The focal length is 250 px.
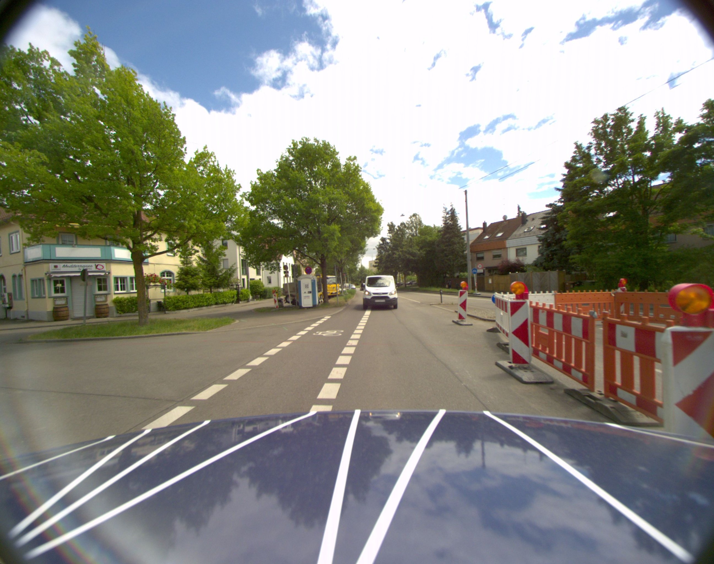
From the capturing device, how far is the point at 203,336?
29.0 ft

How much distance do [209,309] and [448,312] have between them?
69.2 ft

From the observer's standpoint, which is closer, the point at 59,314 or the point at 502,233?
the point at 59,314

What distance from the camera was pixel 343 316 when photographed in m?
12.3

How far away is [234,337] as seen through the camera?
8.45 meters

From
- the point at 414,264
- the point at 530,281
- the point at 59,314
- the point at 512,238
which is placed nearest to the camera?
the point at 59,314

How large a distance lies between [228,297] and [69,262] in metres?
11.3

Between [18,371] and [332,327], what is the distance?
25.9ft

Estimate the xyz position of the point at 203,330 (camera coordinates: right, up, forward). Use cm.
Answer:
(-617, -181, 999)

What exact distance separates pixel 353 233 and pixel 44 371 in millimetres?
14454

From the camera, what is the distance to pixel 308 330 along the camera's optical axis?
9030 mm

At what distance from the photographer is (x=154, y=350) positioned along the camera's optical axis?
7.33m

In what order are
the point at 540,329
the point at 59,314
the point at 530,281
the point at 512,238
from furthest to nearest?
the point at 512,238
the point at 530,281
the point at 59,314
the point at 540,329

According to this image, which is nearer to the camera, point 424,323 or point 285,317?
point 424,323

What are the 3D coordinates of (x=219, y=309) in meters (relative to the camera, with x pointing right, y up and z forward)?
(-12.66, -2.28, 22.87)

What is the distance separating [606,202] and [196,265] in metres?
33.7

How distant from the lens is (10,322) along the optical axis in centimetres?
1725

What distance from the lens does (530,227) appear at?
3446 cm

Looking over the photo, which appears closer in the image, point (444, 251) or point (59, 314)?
point (59, 314)

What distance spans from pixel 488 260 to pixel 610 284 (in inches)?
887

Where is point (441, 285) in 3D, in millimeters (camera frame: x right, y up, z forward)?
(14409, -192, 43529)

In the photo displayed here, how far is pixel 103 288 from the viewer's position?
2135 cm

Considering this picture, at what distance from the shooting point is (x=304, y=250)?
18.7m
